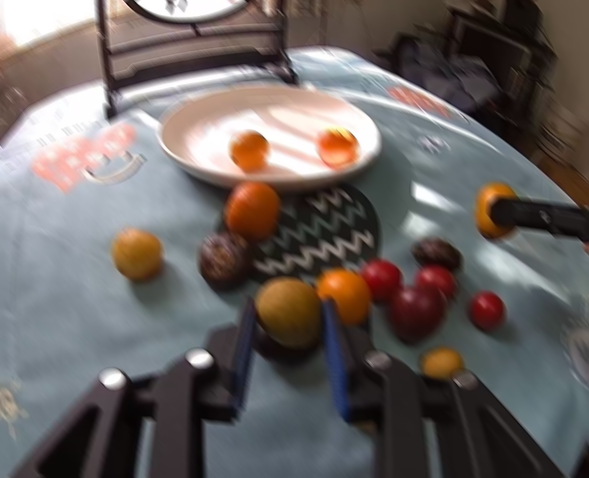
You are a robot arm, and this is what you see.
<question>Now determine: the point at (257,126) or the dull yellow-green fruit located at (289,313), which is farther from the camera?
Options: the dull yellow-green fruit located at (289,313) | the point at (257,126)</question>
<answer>the point at (257,126)</answer>
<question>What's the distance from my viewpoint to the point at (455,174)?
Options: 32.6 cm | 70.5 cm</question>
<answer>32.6 cm</answer>
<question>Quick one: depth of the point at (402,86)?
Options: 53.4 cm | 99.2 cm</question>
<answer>53.4 cm</answer>
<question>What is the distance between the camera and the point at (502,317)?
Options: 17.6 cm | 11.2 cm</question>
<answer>17.6 cm</answer>
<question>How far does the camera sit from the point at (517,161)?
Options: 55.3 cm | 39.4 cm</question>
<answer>39.4 cm</answer>
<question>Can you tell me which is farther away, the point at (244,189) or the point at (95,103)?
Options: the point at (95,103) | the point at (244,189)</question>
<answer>the point at (95,103)</answer>
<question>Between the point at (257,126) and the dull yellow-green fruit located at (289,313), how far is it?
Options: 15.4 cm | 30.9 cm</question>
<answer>30.9 cm</answer>
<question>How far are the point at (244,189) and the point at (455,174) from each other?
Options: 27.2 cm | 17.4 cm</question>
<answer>27.2 cm</answer>
